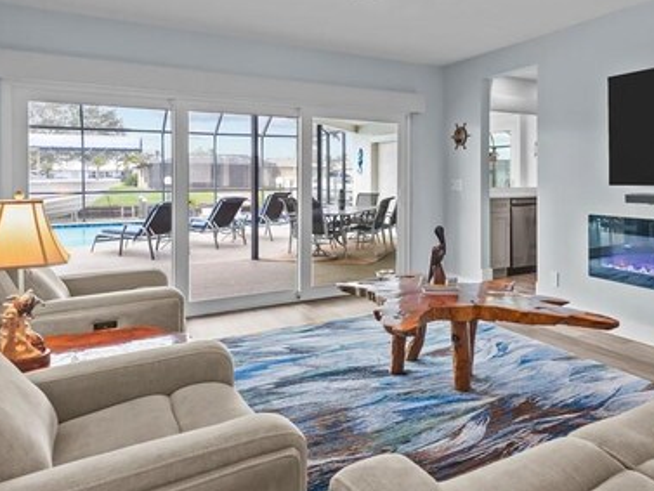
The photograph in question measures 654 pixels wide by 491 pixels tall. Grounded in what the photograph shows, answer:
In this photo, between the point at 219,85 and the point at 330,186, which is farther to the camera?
the point at 330,186

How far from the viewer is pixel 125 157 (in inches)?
182

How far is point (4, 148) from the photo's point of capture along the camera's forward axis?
419cm

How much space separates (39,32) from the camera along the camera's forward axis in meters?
4.16

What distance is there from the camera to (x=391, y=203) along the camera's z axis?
6163 mm

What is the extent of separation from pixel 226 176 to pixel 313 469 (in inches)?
124

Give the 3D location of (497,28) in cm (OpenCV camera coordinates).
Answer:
(140, -179, 416)

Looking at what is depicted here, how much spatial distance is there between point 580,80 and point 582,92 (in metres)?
0.10

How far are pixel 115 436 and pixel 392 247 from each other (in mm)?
5023

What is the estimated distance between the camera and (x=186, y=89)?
4525mm

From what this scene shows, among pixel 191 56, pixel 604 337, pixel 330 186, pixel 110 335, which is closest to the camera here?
pixel 110 335

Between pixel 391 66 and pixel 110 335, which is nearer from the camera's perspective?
pixel 110 335

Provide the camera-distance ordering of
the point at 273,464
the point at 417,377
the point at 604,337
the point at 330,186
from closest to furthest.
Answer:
1. the point at 273,464
2. the point at 417,377
3. the point at 604,337
4. the point at 330,186

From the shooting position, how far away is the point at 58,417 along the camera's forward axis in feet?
6.23

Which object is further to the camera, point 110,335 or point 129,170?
point 129,170

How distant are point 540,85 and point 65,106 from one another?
3.87 meters

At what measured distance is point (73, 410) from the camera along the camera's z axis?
1.92 metres

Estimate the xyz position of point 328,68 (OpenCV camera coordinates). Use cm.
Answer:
(3, -171, 510)

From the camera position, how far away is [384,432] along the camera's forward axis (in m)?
2.61

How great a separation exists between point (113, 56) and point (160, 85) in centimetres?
40

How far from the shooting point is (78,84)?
4263 millimetres

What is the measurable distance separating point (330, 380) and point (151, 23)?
3140 mm

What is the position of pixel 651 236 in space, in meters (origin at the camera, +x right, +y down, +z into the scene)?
(2.29, -0.06, 3.55)
